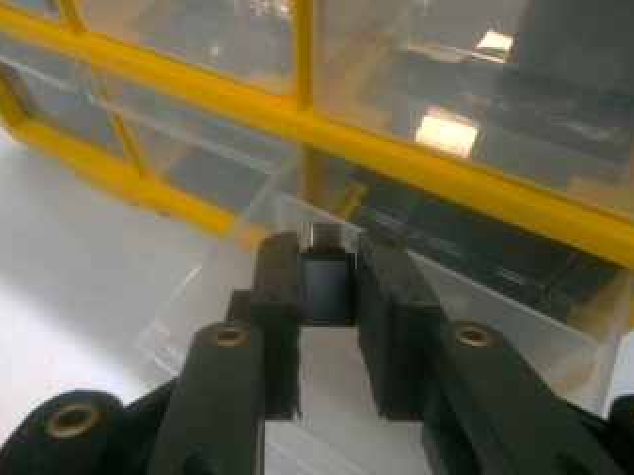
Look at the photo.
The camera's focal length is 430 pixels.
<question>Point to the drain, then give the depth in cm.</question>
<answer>Not in the image.</answer>
